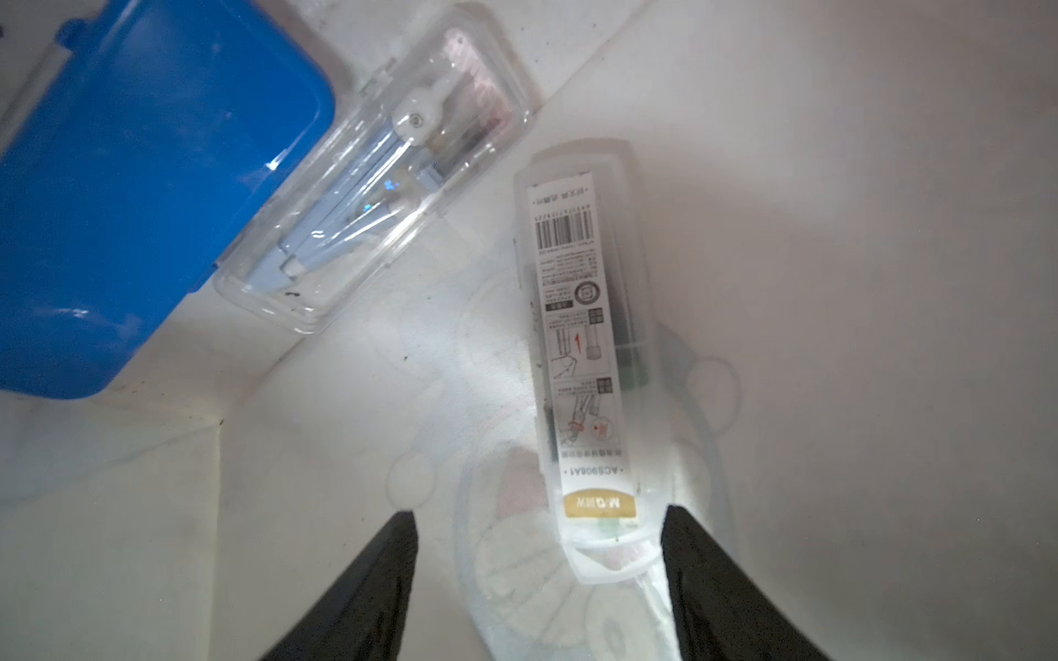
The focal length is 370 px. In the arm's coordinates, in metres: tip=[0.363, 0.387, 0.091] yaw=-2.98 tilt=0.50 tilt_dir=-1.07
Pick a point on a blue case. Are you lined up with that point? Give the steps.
Blue case: pixel (185, 108)
Going straight down, the gripper lands at: (550, 475)
Gap right in the picture: about -0.093 m
Gap up in the picture: about 0.104 m
Picture right, in the arm's axes = (cos(yaw), sin(yaw)) = (cos(-2.98), sin(-2.98)) = (-0.987, -0.161)
Picture up, in the arm's axes = (-sin(yaw), cos(yaw)) = (0.161, -0.987)
Move = gap right * picture right + gap up * picture up = -0.093 * (-0.987, -0.161) + 0.104 * (0.161, -0.987) = (0.109, -0.088) m
New position = tip + move = (0.363, 0.387) + (0.109, -0.088) = (0.472, 0.299) m
Distance to move = sqrt(0.109^2 + (-0.088)^2) = 0.140 m
Lined up (within 0.02 m)? 0.140 >= 0.02, so no
